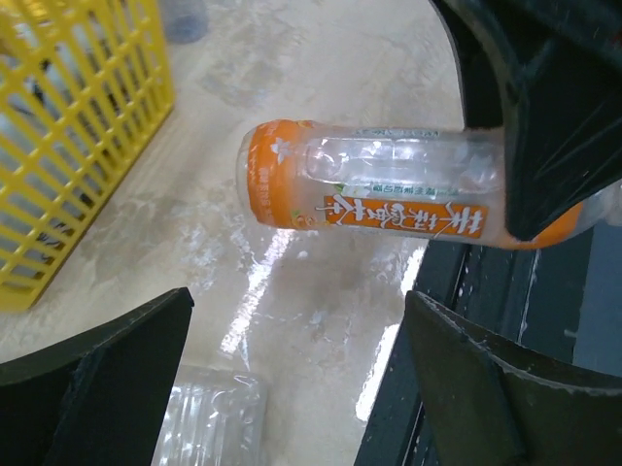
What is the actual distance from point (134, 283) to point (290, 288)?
0.141 metres

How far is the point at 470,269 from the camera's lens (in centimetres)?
36.3

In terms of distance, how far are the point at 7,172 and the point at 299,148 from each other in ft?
0.623

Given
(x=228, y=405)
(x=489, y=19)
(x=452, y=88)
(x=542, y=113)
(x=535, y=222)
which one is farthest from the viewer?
(x=452, y=88)

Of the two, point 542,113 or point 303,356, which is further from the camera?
point 303,356

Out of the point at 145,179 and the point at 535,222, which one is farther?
the point at 145,179

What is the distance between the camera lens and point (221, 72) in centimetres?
43.1

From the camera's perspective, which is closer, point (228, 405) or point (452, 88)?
point (228, 405)

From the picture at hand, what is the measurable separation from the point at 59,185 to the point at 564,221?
335mm

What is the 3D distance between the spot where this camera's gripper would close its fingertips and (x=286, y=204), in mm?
69

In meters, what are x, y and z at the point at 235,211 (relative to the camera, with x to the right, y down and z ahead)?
(-0.080, -0.024, 0.372)

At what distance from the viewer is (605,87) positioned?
0.445 feet

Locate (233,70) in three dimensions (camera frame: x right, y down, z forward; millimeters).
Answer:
(-96, -191, 433)

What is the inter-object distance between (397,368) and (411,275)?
0.086m

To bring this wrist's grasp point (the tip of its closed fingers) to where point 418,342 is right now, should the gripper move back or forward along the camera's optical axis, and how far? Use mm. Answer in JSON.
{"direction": "back", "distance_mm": 18}

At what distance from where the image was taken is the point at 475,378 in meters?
0.085

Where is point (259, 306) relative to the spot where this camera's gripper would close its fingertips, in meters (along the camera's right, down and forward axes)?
(-0.043, 0.039, 0.193)

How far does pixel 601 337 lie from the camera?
13.51 inches

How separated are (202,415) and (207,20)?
0.438m

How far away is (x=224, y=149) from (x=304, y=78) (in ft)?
0.428

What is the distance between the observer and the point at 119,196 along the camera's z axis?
0.369 metres

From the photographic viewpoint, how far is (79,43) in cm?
24.6

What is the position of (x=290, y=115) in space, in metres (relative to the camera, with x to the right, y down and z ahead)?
(-0.030, -0.133, 0.416)

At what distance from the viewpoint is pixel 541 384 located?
0.065 m

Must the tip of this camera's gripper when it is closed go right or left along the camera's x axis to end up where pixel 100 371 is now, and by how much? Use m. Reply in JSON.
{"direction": "left", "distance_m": 0.041}

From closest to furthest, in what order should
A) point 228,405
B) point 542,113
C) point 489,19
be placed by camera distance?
point 489,19, point 542,113, point 228,405

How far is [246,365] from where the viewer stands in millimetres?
323
